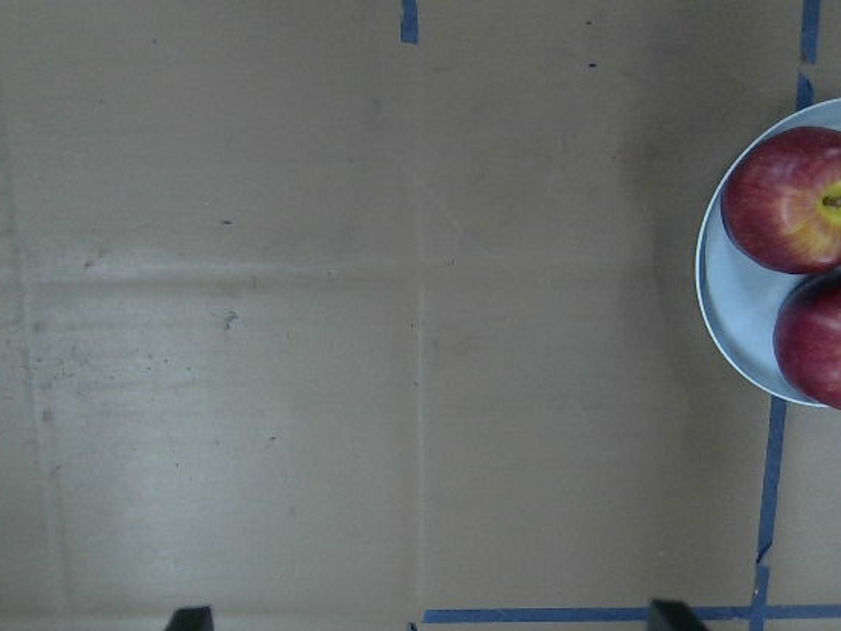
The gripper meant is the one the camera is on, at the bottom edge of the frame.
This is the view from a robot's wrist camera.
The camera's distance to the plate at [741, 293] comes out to 437 millimeters.
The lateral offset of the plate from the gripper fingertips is 213 millimeters to the right.
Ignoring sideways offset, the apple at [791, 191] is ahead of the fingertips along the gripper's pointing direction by 221 millimeters.
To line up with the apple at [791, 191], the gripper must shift right.
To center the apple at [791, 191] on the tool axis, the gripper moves 203 millimeters to the right and 127 millimeters up.
